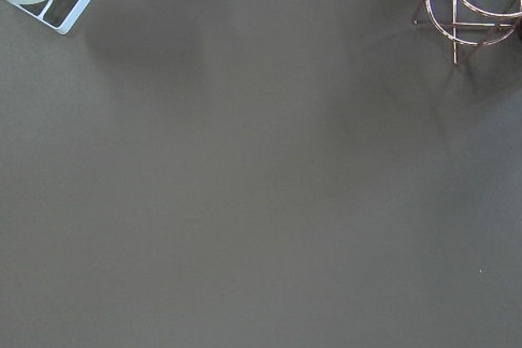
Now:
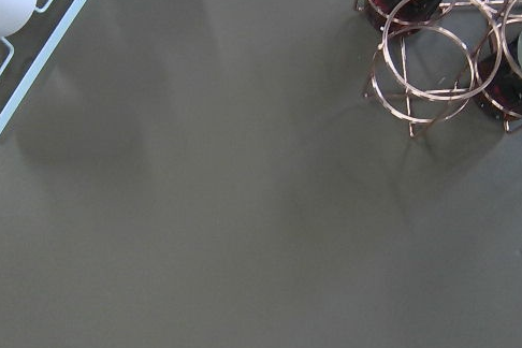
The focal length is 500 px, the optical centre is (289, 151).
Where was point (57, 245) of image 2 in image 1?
[118, 135]
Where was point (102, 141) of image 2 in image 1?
[164, 44]
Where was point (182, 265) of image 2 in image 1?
[231, 163]
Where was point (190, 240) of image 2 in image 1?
[240, 140]
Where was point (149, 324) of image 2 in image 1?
[198, 213]
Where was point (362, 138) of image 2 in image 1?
[407, 61]
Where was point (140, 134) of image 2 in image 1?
[199, 41]
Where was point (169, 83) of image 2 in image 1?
out of view
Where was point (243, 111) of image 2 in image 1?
[297, 27]
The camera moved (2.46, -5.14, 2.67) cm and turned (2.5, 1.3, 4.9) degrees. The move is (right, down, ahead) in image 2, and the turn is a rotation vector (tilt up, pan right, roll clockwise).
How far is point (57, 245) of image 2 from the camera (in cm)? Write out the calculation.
Match in image 1: (118, 135)
Lens distortion: small
Corrected for the turn = (118, 135) rotated by (-2.5, -1.3, -4.9) degrees = (105, 172)
Parallax in y = 172 - 245 = -73 px
Pixels from centre = 172 - 151 = 21 px
Depth = (focal length · move down - pixels from centre · move ahead) / parallax = (500 · (-5.14) - 21 · 2.67) / (-73) = (-2570 - 56.07) / (-73) = -2626.07 / (-73) = 36.0 cm
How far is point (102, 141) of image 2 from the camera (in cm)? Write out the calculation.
Match in image 1: (164, 44)
Lens distortion: small
Corrected for the turn = (164, 44) rotated by (-2.5, -1.3, -4.9) degrees = (145, 78)
Parallax in y = 78 - 141 = -63 px
Pixels from centre = 78 - 151 = -73 px
Depth = (focal length · move down - pixels from centre · move ahead) / parallax = (500 · (-5.14) - (-73) · 2.67) / (-63) = (-2570 - (-194.91)) / (-63) = -2375.09 / (-63) = 37.7 cm
